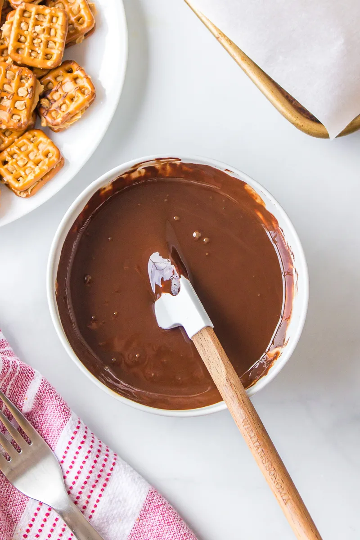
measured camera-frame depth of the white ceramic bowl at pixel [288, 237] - 36.5 centimetres
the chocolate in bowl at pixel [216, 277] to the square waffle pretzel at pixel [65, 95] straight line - 12.9 centimetres
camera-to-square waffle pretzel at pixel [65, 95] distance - 39.2 centimetres
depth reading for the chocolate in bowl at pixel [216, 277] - 36.8 centimetres
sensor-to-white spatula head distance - 35.9 centimetres
